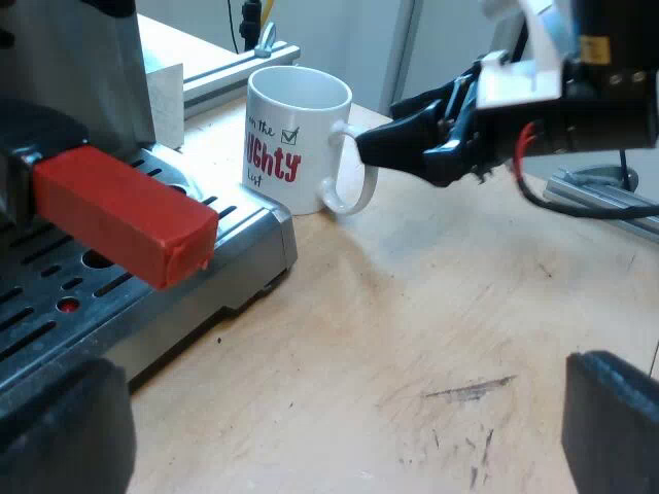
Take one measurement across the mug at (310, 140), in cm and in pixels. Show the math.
Real span ≈ 11.7 cm
Opposite edges: (310, 69), (310, 212)
Span in the image = 212 − 69 = 143 px
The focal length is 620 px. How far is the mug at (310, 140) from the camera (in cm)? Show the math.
Distance from the camera = focal length × real span ÷ span in the image = 620 × 11.7 ÷ 143 = 50.7 cm
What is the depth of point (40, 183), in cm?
16.1
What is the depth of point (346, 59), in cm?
143.5
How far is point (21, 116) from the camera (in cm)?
17.0
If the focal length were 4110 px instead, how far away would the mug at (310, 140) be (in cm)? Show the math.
Distance from the camera = focal length × real span ÷ span in the image = 4110 × 11.7 ÷ 143 = 336.3 cm
